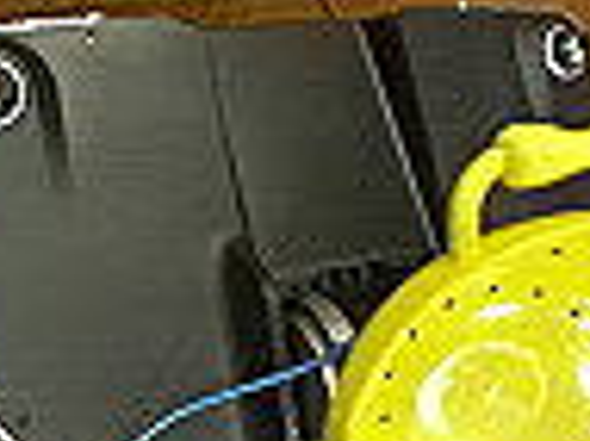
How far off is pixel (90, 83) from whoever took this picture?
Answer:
0.422 m
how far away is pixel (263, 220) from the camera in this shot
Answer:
0.483 m
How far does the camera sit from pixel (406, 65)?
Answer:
0.539 m
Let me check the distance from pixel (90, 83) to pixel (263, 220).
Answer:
0.179 m
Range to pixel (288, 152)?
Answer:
0.510 m
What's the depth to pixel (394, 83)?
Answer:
0.552 m
